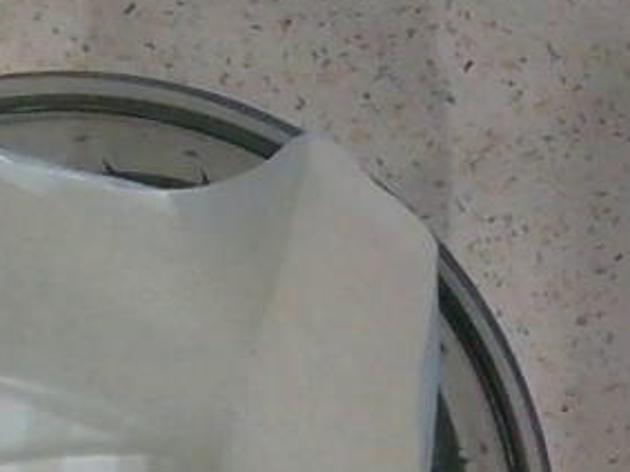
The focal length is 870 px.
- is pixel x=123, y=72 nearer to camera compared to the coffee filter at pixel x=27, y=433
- no
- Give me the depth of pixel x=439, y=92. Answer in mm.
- The estimated depth of pixel x=439, y=92 from the camera is 271 millimeters.
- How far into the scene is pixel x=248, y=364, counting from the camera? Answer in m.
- Relative to the camera, pixel x=248, y=364 sits at a depth of 0.103 meters.
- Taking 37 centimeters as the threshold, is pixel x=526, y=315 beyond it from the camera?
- no
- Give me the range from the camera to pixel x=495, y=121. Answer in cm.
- The distance between the lens and pixel x=495, y=121 is 26.9 centimeters.
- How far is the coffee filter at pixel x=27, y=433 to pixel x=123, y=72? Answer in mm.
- The distance separating the coffee filter at pixel x=27, y=433 and pixel x=123, y=72 is roughly 188 millimeters.
